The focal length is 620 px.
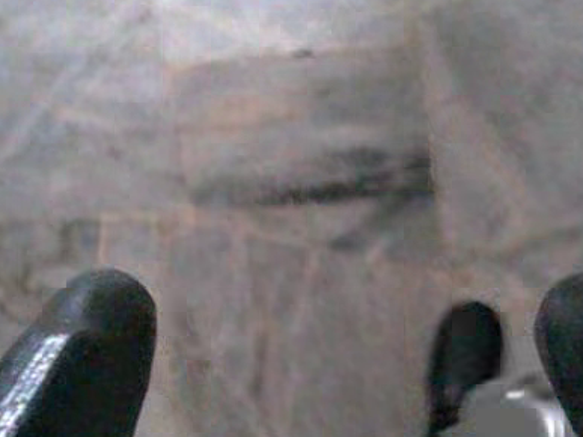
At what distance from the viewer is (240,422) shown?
65.4cm

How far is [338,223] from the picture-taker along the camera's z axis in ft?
2.111

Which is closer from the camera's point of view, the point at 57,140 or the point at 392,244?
the point at 392,244

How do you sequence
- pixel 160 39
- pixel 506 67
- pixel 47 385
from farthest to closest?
pixel 160 39, pixel 506 67, pixel 47 385

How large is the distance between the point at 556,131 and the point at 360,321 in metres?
0.276

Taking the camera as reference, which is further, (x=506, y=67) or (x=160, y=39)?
(x=160, y=39)

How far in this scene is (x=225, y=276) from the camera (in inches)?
26.12

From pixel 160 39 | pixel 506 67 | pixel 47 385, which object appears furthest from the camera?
pixel 160 39

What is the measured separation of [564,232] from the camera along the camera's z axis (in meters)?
0.603

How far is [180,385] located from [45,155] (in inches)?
11.93

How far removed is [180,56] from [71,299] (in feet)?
2.080

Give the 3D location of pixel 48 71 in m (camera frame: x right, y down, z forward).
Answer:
(-0.276, -0.166, 0.715)

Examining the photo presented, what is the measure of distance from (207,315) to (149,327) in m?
0.579

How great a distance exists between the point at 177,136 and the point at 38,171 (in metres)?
0.172

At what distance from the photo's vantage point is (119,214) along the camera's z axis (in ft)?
2.264

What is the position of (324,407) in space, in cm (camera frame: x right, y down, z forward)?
(3.5, 20.2, 63.7)

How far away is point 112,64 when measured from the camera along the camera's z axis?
69.9cm

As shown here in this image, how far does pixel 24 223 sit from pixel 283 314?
0.321 m

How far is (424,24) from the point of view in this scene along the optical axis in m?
0.640

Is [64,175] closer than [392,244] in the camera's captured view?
No

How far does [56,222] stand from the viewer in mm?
706

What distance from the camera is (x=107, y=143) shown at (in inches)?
27.41

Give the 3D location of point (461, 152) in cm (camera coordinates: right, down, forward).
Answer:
(17.4, -6.6, 62.6)
